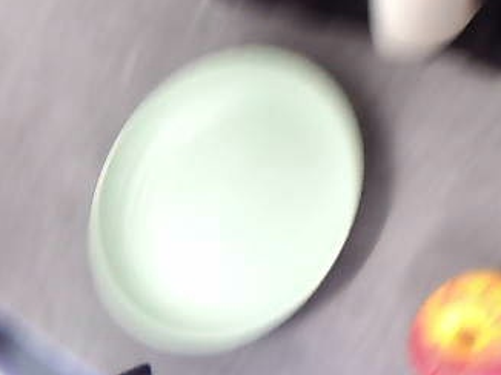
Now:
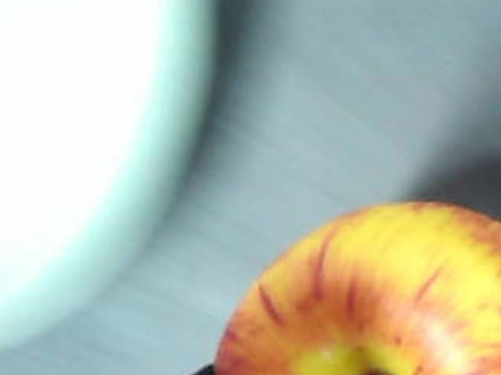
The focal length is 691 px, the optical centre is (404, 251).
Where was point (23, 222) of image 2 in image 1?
[268, 293]
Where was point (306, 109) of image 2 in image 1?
[394, 240]
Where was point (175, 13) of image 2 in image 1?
[342, 201]
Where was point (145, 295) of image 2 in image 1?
[317, 327]
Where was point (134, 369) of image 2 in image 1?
[309, 364]
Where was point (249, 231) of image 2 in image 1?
[366, 295]
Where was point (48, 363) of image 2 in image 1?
[269, 363]
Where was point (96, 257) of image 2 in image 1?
[299, 302]
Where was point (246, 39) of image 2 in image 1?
[370, 212]
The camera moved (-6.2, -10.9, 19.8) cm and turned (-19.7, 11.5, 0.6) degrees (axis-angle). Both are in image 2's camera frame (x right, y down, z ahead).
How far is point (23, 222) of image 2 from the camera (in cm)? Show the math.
Same point in image 1: (268, 293)
Lens distortion: small
Corrected for the turn = (268, 293) rotated by (19.7, -11.5, -0.6) degrees = (105, 46)
Disparity in y = 46 − 222 = -176 px
Pixels from centre = 46 − 251 = -205 px
Depth = (focal length × move down − pixels from centre × move ahead) / disparity = (691 × (-10.9) − (-205) × 19.8) / (-176) = (-7531.9 − (-4059)) / (-176) = -3472.9 / (-176) = 19.7 cm
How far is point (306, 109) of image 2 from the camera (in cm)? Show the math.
Same point in image 1: (394, 240)
Lens distortion: small
Corrected for the turn = (394, 240) rotated by (19.7, -11.5, -0.6) degrees = (244, -12)
Disparity in y = -12 − 109 = -121 px
Pixels from centre = -12 − 251 = -263 px
Depth = (focal length × move down − pixels from centre × move ahead) / disparity = (691 × (-10.9) − (-263) × 19.8) / (-121) = (-7531.9 − (-5207.4)) / (-121) = -2324.5 / (-121) = 19.2 cm
